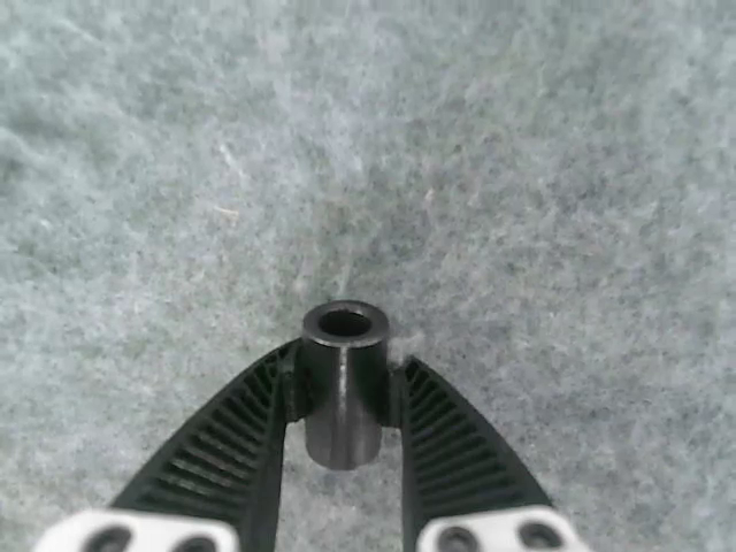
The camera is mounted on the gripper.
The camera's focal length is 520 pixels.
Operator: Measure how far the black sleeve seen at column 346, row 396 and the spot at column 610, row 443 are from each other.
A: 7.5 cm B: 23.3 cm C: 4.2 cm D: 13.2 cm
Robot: A
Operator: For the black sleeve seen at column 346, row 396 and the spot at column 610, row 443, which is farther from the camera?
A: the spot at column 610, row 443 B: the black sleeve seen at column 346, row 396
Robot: A
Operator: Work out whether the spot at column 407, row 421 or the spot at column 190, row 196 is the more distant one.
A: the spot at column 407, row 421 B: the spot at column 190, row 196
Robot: B
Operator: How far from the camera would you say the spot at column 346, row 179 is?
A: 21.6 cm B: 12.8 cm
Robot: B
